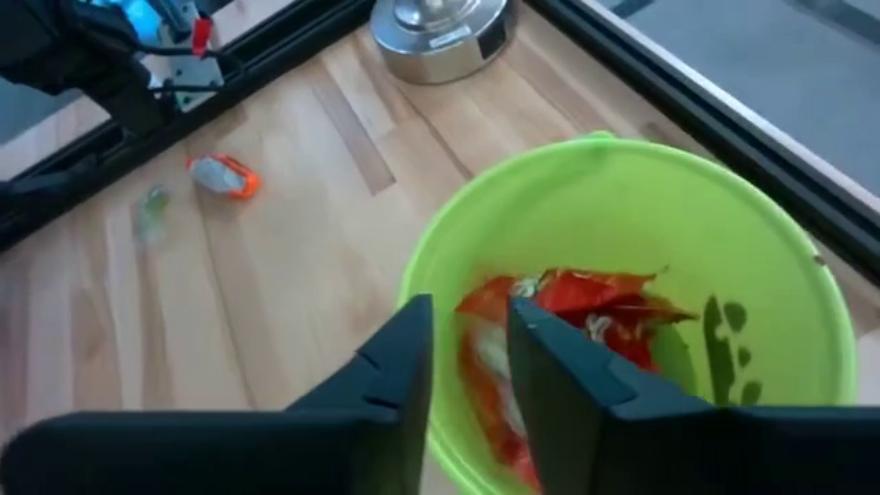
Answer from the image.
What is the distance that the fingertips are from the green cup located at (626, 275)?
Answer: 13.7 centimeters
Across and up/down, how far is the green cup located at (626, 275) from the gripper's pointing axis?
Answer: right 8.2 centimeters / down 3.5 centimeters
